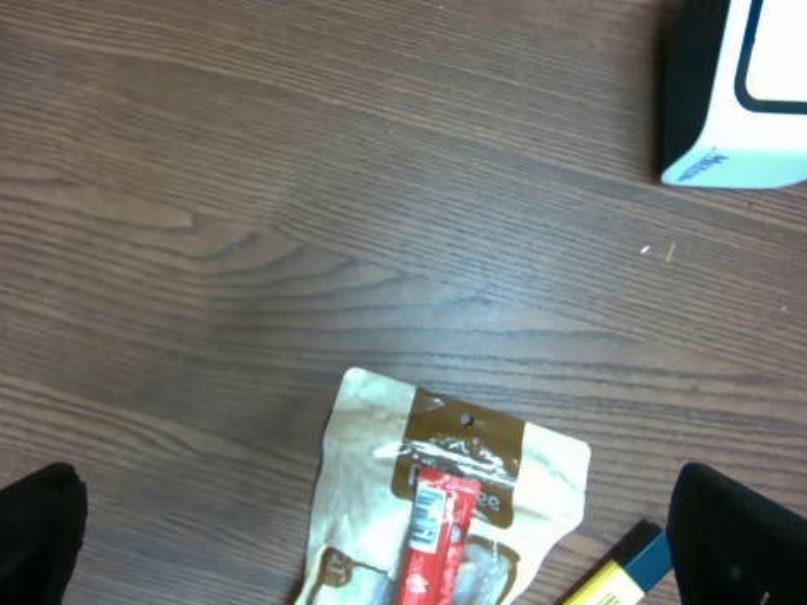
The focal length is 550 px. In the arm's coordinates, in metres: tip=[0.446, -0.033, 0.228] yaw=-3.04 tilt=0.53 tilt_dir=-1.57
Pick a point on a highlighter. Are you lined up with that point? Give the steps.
Highlighter: pixel (626, 578)
Going straight down, the gripper lands at: (346, 387)
Error right in the image ≈ 0.163 m
Error up in the image ≈ -0.109 m
Image right, in the arm's axes = (cos(yaw), sin(yaw)) = (cos(-3.04), sin(-3.04)) = (-0.995, -0.101)
Image up, in the arm's axes = (-sin(yaw), cos(yaw)) = (0.101, -0.995)
Move = error right × image right + error up × image up = 0.163 × (-0.995, -0.101) + (-0.109) × (0.101, -0.995) = (-0.173, 0.092) m
Goal = tip + move = (0.446, -0.033) + (-0.173, 0.092) = (0.273, 0.059) m
Distance to move = √((-0.173)² + 0.092²) = 0.196 m
Lined up (within 0.02 m)? 0.196 ≥ 0.02, so no
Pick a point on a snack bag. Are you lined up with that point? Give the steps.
Snack bag: pixel (402, 429)
Going straight down, the gripper lands at: (346, 387)
Error right in the image ≈ 0.033 m
Error up in the image ≈ -0.023 m
Image right, in the arm's axes = (cos(yaw), sin(yaw)) = (cos(-3.04), sin(-3.04)) = (-0.995, -0.101)
Image up, in the arm's axes = (-sin(yaw), cos(yaw)) = (0.101, -0.995)
Move = error right × image right + error up × image up = 0.033 × (-0.995, -0.101) + (-0.023) × (0.101, -0.995) = (-0.035, 0.020) m
Goal = tip + move = (0.446, -0.033) + (-0.035, 0.020) = (0.411, -0.013) m
Distance to move = √((-0.035)² + 0.020²) = 0.040 m
Lined up (within 0.02 m)? 0.040 ≥ 0.02, so no
